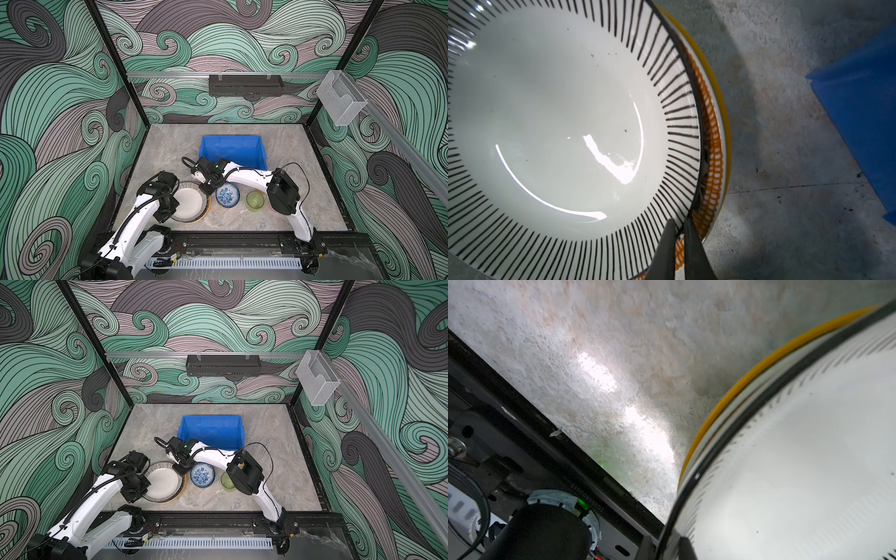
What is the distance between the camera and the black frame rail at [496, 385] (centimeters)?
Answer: ~14.0 centimetres.
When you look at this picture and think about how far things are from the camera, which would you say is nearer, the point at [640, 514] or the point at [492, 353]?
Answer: The point at [492, 353].
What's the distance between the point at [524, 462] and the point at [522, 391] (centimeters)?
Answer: ~4.8 centimetres.
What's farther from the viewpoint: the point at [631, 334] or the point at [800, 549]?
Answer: The point at [800, 549].
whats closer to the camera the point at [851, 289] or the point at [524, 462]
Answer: The point at [851, 289].
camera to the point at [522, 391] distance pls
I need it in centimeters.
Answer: ~13.7 centimetres.
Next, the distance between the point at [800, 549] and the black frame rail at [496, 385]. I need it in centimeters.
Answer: ~24.0 centimetres.
